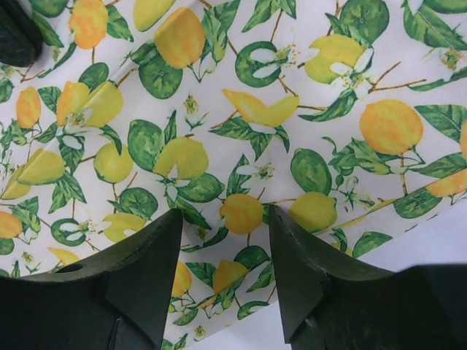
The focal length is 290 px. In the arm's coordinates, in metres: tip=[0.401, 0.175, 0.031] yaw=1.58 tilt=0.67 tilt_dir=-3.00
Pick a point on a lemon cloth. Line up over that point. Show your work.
Lemon cloth: pixel (217, 109)
Going straight down, the gripper lands at: (224, 214)
Error right in the image ~ -0.002 m
Error up in the image ~ 0.052 m
Image right, in the arm's axes = (cos(yaw), sin(yaw)) = (cos(1.58), sin(1.58)) = (-0.009, 1.000)
Image up, in the arm's axes = (-sin(yaw), cos(yaw)) = (-1.000, -0.009)
Move = error right * image right + error up * image up = -0.002 * (-0.009, 1.000) + 0.052 * (-1.000, -0.009) = (-0.052, -0.002) m
Goal = tip + move = (0.401, 0.175) + (-0.052, -0.002) = (0.349, 0.173) m
Distance to move = sqrt((-0.052)**2 + (-0.002)**2) = 0.052 m
Lined up already (within 0.02 m)? 0.052 >= 0.02, so no
